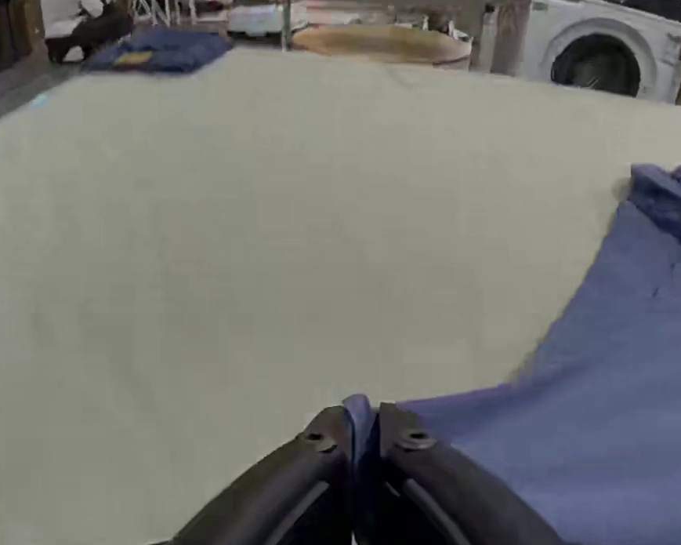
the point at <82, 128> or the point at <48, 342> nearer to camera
point at <48, 342>
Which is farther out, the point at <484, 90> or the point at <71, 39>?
point at <71, 39>
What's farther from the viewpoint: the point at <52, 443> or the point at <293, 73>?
point at <293, 73>
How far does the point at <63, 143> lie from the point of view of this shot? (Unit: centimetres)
50.2
